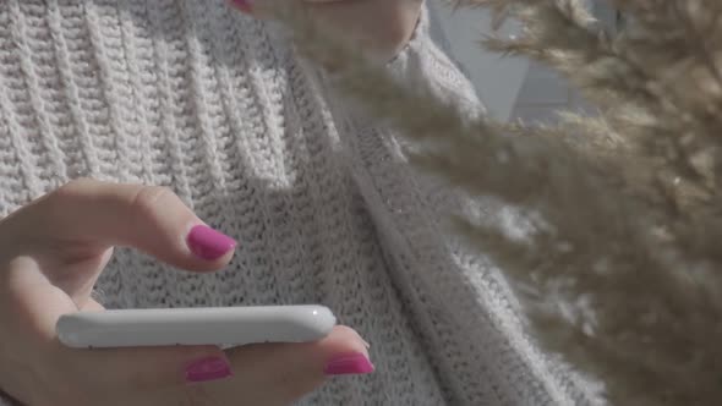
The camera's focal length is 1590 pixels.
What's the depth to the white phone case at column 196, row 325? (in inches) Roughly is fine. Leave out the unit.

16

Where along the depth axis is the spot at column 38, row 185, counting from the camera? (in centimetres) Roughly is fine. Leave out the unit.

59

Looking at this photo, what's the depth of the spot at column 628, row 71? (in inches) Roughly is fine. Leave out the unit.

11

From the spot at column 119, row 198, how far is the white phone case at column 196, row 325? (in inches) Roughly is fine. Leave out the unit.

2

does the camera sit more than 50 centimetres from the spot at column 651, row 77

no

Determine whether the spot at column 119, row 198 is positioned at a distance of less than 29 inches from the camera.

yes

